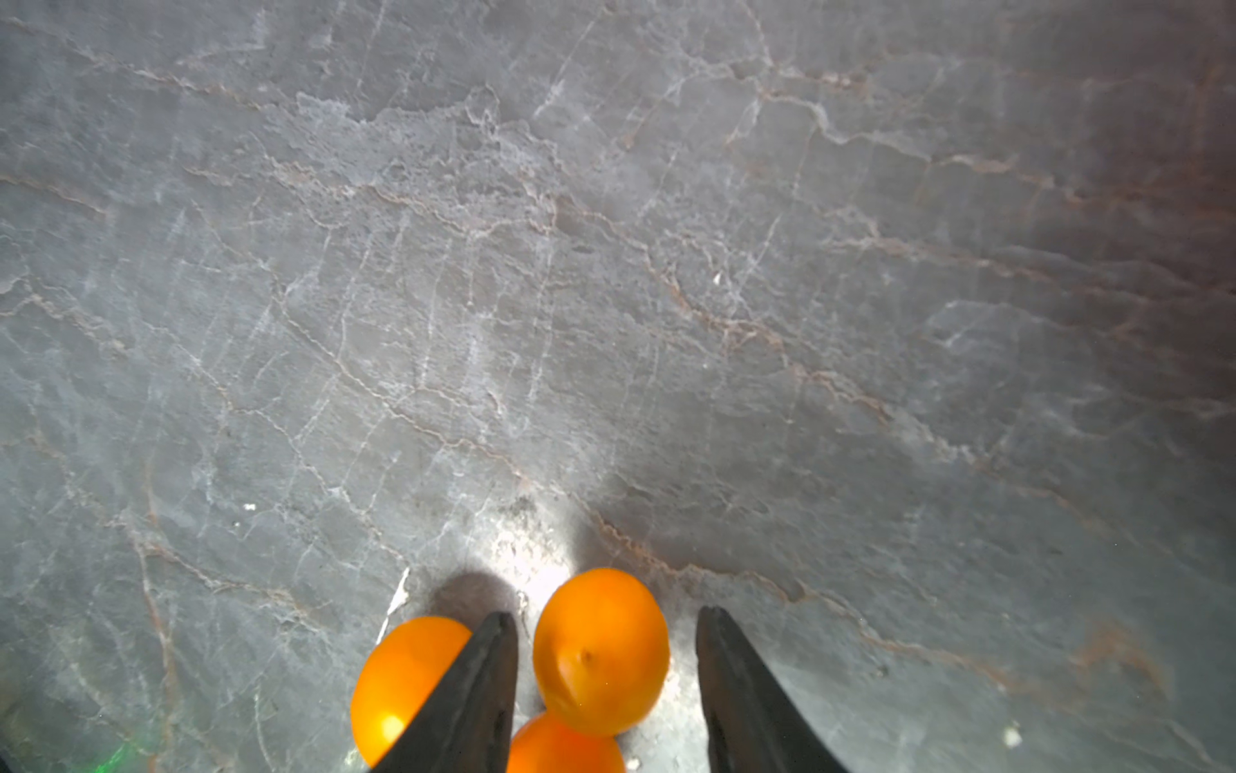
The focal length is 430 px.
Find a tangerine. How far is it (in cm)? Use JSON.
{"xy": [602, 632], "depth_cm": 9.4}
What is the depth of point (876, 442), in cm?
10.8
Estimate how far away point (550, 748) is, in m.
0.102
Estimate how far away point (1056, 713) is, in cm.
10.1
